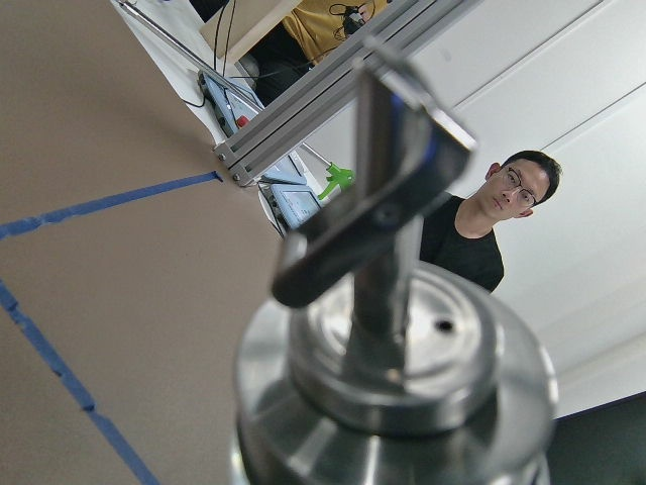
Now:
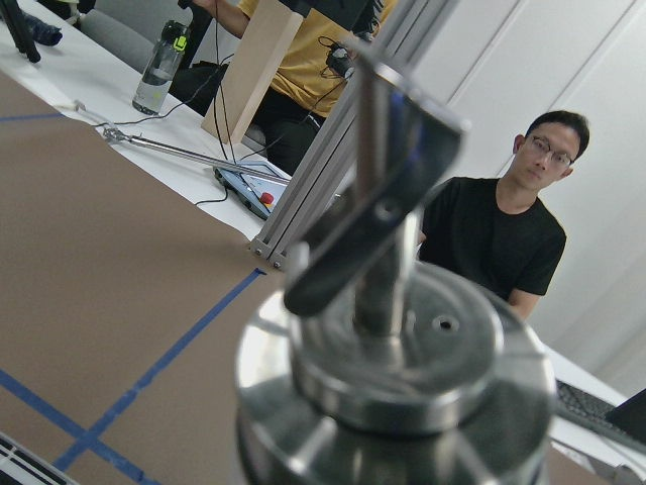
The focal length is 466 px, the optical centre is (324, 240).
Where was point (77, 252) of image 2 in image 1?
[24, 61]
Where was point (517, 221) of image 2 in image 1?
[466, 246]
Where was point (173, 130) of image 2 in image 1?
[169, 20]
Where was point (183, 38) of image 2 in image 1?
out of view
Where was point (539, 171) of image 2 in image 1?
[503, 202]
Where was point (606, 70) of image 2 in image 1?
[589, 142]
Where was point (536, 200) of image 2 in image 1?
[490, 231]
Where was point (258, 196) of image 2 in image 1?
[235, 117]
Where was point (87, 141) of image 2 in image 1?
out of view
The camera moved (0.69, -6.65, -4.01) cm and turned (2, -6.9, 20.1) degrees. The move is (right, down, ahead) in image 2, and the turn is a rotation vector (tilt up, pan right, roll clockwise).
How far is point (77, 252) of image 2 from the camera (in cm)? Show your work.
Same point in image 1: (24, 61)
Lens distortion: small
Without the rotation = (24, 61) rotated by (-2, 6.9, -20.1) degrees = (63, 186)
Shift in y = 186 - 252 = -66 px
Pixels from centre = 186 - 240 = -54 px
Depth = (focal length * move down - pixels from centre * move ahead) / shift = (466 * (-6.65) - (-54) * (-4.01)) / (-66) = (-3098.9 - 216.54) / (-66) = -3315.44 / (-66) = 50.2 cm
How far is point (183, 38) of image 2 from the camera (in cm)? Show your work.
Same point in image 1: out of view, so can't triangulate
Depth by eye: about 113.5 cm
